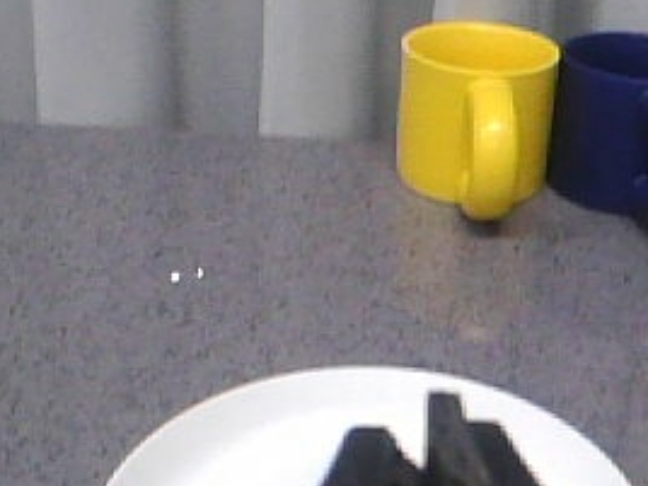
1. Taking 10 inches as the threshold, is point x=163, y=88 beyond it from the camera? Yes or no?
yes
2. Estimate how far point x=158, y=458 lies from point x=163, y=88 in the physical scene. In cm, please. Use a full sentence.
distance from point x=163, y=88 to point x=158, y=458 is roughly 36 centimetres
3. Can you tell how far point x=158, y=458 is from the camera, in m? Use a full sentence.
Point x=158, y=458 appears at a camera distance of 0.44 metres.
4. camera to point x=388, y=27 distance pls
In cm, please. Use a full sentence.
Along the camera's viewing axis, point x=388, y=27 is 73 centimetres out.
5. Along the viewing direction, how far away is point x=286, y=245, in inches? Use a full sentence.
From where the picture was taken, point x=286, y=245 is about 24 inches away.
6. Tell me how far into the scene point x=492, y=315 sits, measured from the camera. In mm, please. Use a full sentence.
The z-distance from the camera to point x=492, y=315 is 552 millimetres.
